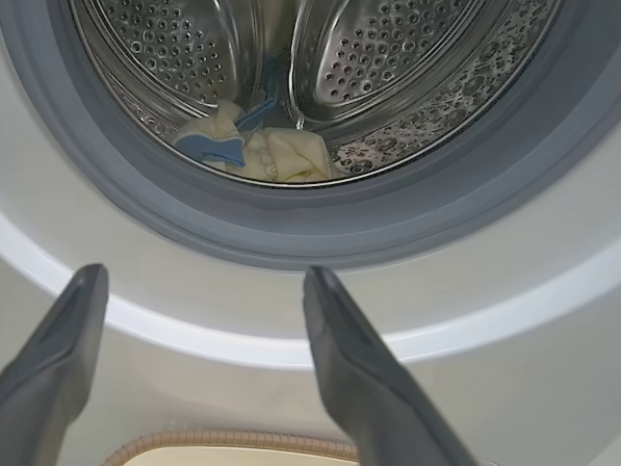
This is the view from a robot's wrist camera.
What's the straight distance from the spot at pixel (57, 100) over to the spot at pixel (77, 190), in cm? Number only.
5.5

Which is nearer to the camera, would you say: the spot at pixel (285, 26) or the spot at pixel (57, 100)?
spot at pixel (57, 100)

Please determine how far apart the spot at pixel (111, 148) and the spot at pixel (605, 214) are. Measure in cm. Number only.
28.9

How far apart, point to point, are the spot at pixel (285, 26) and the spot at pixel (212, 339), in cm? Number only.
39.1

